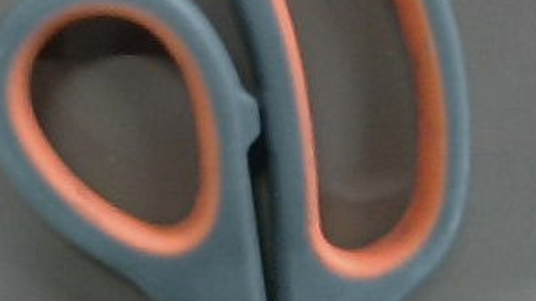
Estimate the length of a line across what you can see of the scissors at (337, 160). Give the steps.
Physical size ≈ 6.6 cm
Edge pixels: (141, 289), (462, 78)
Apparent size = √((462 − 141)² + (289 − 78)²) = 384 px
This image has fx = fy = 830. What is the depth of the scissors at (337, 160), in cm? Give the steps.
Distance = focal length × physical size / apparent size = 830 × 6.6 / 384 = 14.3 cm
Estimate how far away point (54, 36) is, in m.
0.138
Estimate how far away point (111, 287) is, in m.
0.146
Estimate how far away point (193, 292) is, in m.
0.134
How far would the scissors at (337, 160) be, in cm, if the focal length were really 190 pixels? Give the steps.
Distance = focal length × physical size / apparent size = 190 × 6.6 / 384 = 3.3 cm
